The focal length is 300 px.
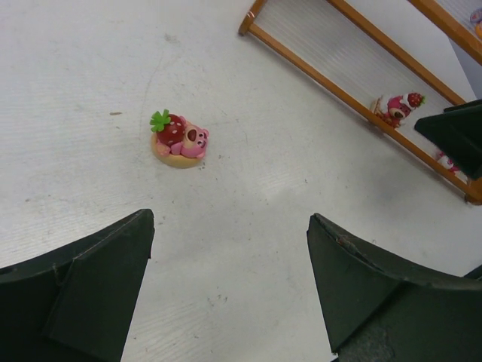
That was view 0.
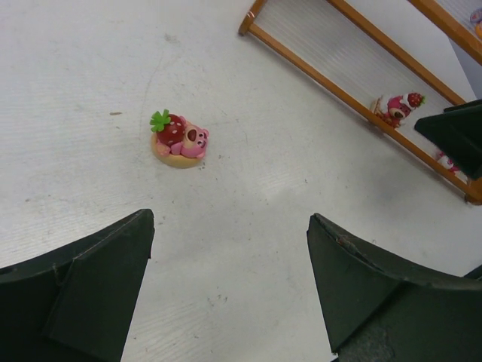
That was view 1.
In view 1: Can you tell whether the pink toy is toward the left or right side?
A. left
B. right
B

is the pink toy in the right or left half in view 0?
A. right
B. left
A

